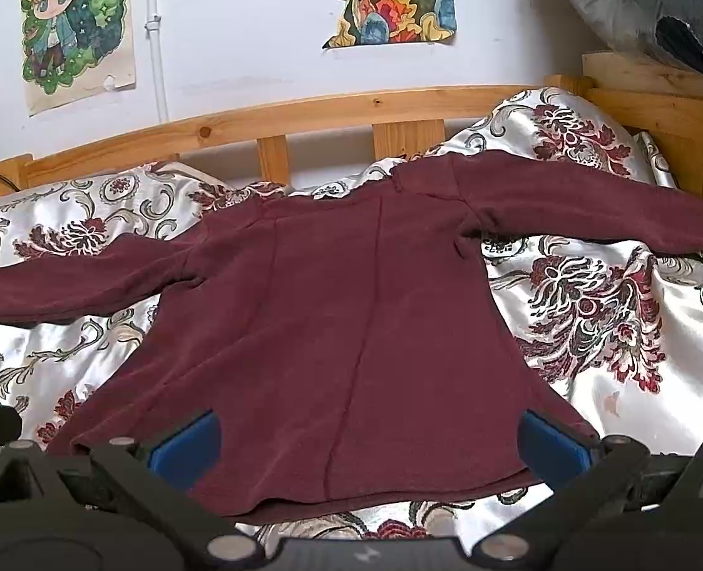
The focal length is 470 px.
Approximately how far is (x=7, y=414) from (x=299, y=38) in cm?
74.5

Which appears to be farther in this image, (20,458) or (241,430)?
(241,430)

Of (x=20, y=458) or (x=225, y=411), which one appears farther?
(x=225, y=411)

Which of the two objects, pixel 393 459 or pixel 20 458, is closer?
pixel 20 458

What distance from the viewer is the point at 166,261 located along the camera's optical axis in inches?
21.08

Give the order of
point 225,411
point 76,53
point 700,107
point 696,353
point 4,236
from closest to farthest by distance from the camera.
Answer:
point 696,353, point 225,411, point 700,107, point 4,236, point 76,53

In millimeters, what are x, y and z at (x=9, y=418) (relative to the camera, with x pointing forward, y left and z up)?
(168, 162, -60)

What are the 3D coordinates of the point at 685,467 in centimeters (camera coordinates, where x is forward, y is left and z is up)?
(6.8, -6.5, -3.5)

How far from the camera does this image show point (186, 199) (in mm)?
687

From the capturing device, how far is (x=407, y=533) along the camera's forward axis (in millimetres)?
203

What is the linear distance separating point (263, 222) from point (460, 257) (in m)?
0.252

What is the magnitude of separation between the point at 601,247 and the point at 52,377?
0.551 metres

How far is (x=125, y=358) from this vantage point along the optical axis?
40.7 cm

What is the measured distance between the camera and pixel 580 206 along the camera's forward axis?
17.52 inches

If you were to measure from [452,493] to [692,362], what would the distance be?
17.8 centimetres

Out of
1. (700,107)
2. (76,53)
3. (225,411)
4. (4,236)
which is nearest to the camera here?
(225,411)

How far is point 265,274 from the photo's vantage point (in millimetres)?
498

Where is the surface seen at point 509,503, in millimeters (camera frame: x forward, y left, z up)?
(215, -82, -114)

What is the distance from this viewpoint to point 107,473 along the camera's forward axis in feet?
0.239

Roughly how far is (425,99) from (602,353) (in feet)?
1.833

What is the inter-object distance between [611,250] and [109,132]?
2.739 feet

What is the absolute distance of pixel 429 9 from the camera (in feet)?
2.330

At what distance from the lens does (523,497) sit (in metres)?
0.216
